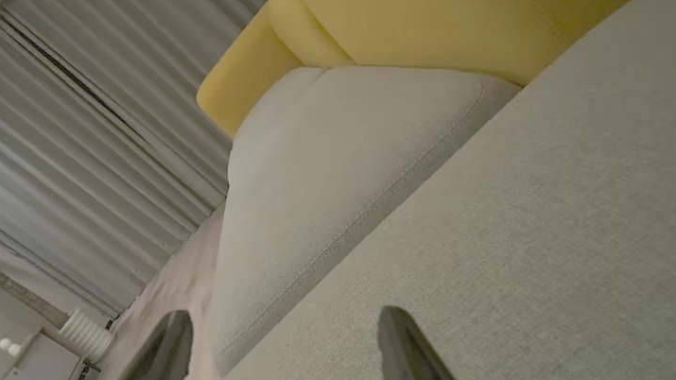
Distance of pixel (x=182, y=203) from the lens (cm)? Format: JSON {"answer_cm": 369.7}
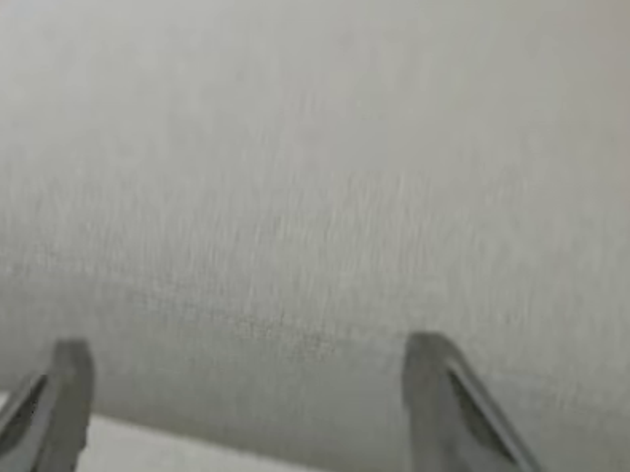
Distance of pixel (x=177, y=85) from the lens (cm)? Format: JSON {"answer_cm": 46.1}
